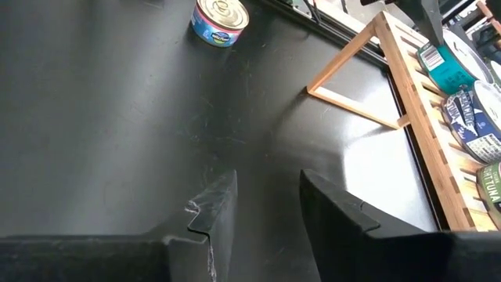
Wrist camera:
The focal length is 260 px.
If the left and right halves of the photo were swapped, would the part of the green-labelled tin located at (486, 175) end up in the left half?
yes
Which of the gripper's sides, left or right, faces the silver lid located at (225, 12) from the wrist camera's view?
left
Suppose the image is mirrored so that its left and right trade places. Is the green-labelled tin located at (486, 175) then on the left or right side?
left
